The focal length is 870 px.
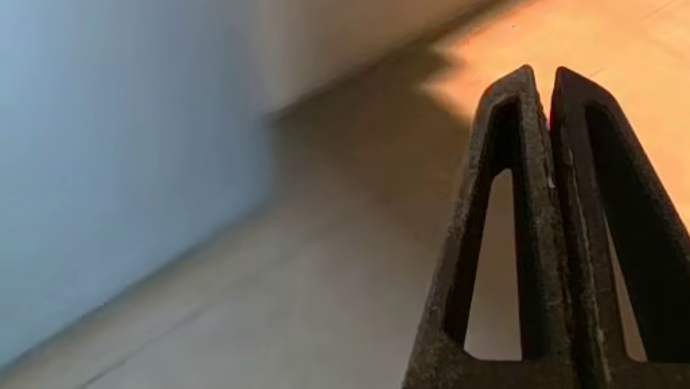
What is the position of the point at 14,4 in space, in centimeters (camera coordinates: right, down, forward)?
(-30.9, -18.2, 87.1)

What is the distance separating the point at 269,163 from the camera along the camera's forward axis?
4.202 ft

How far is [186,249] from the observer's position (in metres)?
1.264

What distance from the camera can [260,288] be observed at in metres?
1.258

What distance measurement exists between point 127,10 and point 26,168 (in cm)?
20.4

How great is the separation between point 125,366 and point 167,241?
0.166 m

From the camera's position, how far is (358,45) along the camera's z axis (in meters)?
1.373

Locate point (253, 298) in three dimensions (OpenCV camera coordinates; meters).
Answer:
(-0.120, 0.137, 1.249)

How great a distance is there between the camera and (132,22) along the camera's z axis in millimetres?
974

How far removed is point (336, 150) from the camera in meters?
1.410

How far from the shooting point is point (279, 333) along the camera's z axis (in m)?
1.213

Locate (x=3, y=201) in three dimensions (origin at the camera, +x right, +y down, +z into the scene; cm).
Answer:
(-36.1, 0.3, 100.9)

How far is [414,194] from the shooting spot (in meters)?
1.344

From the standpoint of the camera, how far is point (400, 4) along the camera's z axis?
1378 millimetres
